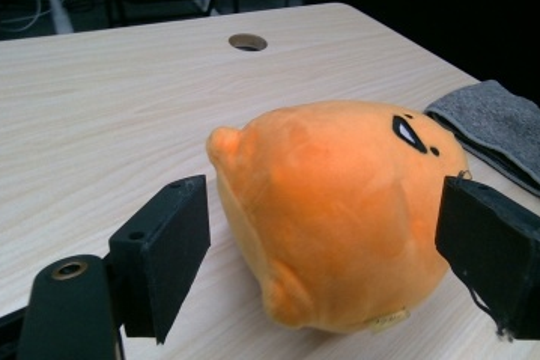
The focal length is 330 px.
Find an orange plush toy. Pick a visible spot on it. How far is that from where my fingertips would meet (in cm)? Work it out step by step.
Where the fingertips would meet: at (324, 201), depth ≈ 11.4 cm
Orange plush toy: at (333, 167), depth ≈ 13.8 cm
Ahead = object depth − fingertip depth = 13.8 − 11.4 = 2.4 cm
Right of the fingertips ≈ 0.6 cm
Down from the fingertips ≈ -1.2 cm
Distance = √(ahead² + right² + down²) = √(2.4² + 0.6² + (-1.2)²) = 2.7 cm
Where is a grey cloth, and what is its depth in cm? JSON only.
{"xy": [527, 143], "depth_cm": 33.2}
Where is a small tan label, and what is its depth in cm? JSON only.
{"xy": [385, 321], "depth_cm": 15.2}
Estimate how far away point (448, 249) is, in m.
0.096
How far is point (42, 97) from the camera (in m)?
0.289
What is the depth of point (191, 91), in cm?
33.0
